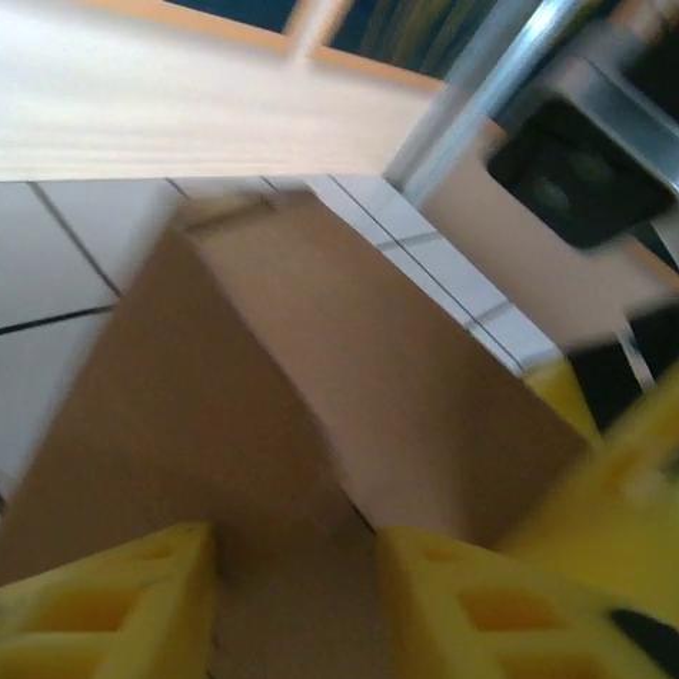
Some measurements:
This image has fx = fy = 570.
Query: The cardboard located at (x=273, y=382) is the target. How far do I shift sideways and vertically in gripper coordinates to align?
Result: left 4 millimeters, up 29 millimeters
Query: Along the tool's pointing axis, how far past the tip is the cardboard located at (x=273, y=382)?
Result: 7 millimeters
